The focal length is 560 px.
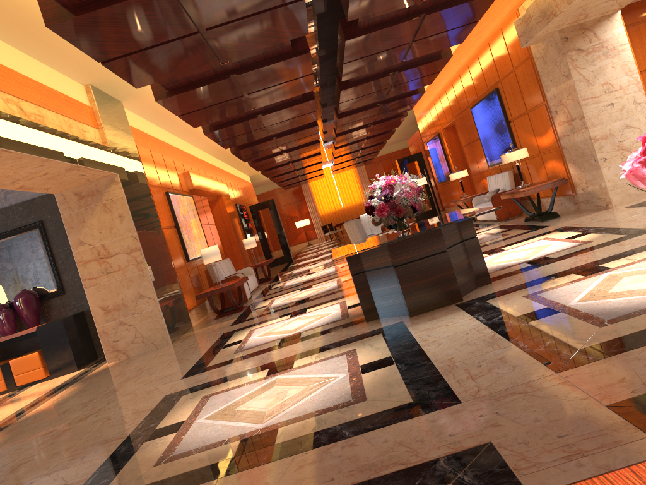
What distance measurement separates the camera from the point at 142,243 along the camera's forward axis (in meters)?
8.68

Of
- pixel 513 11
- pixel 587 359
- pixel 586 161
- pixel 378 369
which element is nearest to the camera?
pixel 587 359

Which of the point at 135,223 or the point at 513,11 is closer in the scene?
the point at 135,223

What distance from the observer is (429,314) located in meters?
5.07

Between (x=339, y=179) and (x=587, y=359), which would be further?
(x=339, y=179)

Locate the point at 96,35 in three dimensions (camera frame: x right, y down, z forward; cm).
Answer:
(-201, -164, 497)

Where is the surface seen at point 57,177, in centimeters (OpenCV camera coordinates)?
(-357, -58, 750)

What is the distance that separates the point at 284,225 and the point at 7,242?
2348 cm

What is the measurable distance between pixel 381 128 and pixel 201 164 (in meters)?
5.56

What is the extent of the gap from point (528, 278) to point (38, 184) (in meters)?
6.32

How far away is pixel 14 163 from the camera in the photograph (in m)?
6.18

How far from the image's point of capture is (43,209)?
9644mm

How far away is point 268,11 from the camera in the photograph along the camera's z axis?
5647 mm

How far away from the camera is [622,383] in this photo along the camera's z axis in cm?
251

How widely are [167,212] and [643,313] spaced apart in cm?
893

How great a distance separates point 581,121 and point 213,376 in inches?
255

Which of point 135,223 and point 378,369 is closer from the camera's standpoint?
point 378,369

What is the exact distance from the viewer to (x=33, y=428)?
5.55m

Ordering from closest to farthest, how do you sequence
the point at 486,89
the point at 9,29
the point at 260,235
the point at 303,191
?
the point at 9,29, the point at 486,89, the point at 260,235, the point at 303,191

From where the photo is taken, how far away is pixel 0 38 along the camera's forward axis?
6358mm

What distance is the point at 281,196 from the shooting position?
108 feet

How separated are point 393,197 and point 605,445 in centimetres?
384

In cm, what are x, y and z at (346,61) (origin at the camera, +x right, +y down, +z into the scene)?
(36, -238, 840)
